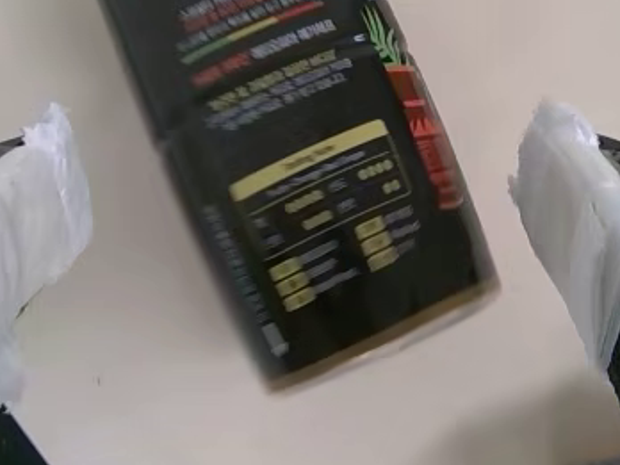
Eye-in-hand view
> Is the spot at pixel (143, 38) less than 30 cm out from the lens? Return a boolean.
True
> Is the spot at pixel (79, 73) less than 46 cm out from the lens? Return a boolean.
True
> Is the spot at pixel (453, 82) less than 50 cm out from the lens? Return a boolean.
True
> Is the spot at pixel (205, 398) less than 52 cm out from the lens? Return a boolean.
True
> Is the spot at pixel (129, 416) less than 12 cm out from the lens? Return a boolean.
False
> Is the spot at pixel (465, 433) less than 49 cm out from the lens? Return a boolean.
True
